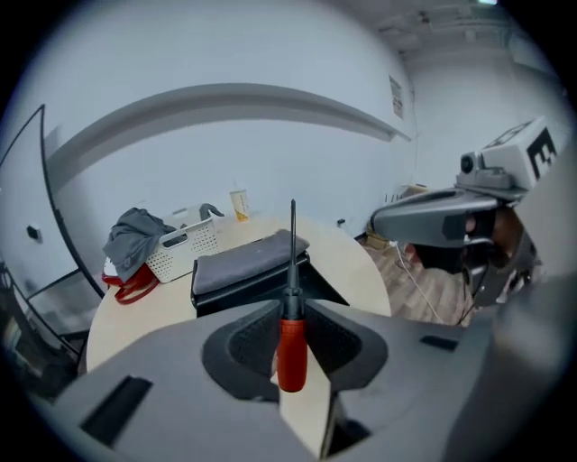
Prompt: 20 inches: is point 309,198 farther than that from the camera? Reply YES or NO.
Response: YES

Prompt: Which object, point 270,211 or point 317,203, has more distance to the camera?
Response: point 317,203

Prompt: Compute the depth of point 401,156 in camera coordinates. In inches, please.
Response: 64.2

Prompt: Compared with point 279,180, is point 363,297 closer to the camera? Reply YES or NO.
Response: YES

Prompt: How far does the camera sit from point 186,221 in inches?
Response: 21.9

